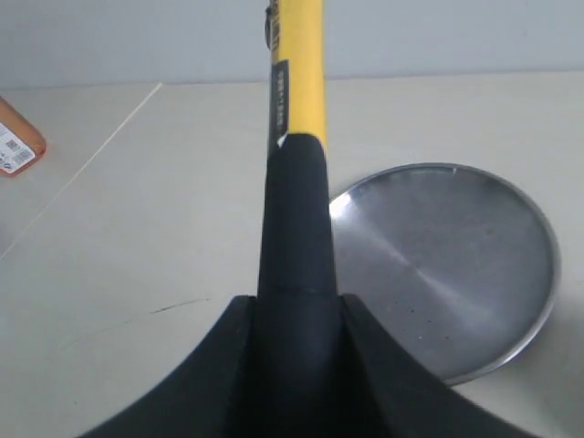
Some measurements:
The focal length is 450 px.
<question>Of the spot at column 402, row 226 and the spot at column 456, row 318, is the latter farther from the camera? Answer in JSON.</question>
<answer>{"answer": false}</answer>
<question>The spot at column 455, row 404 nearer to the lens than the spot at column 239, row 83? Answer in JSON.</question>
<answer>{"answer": true}</answer>
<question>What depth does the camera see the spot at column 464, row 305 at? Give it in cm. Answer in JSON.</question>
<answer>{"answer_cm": 33.1}</answer>
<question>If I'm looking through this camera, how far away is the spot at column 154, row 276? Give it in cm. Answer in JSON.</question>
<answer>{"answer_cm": 49.7}</answer>
